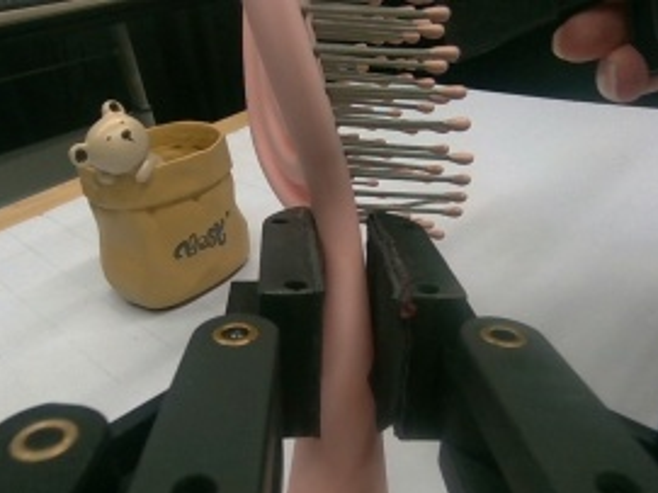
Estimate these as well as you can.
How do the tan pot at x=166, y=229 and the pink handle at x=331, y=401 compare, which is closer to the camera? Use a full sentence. Comparing the tan pot at x=166, y=229 and the pink handle at x=331, y=401, the smaller distance from the camera belongs to the pink handle.
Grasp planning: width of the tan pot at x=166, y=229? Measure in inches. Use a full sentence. A grasp on the tan pot at x=166, y=229 requires a jaw opening of about 2.9 inches.
